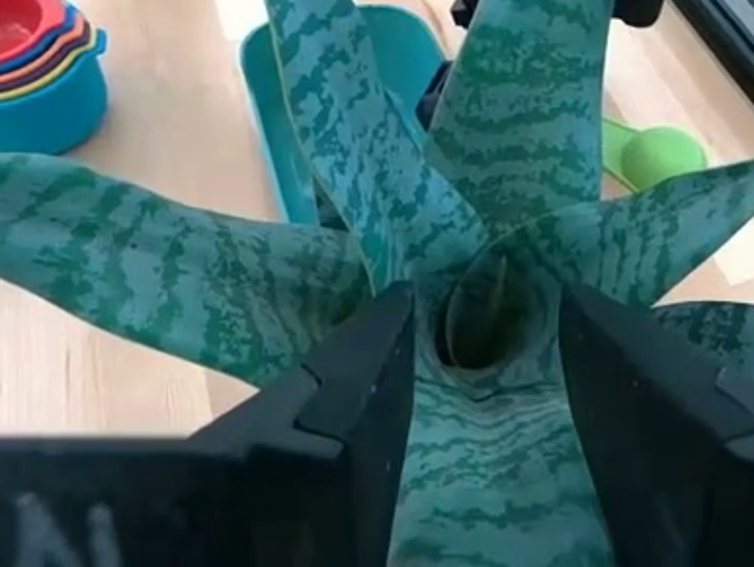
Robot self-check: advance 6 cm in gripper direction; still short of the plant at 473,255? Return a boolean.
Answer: False
